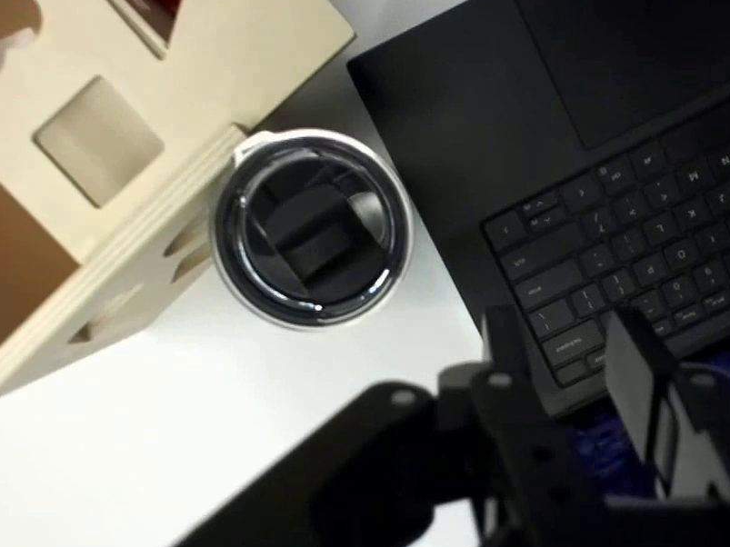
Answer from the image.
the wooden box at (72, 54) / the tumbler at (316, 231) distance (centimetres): 10
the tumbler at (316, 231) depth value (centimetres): 24
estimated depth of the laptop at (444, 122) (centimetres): 35
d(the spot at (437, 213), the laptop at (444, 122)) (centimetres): 5
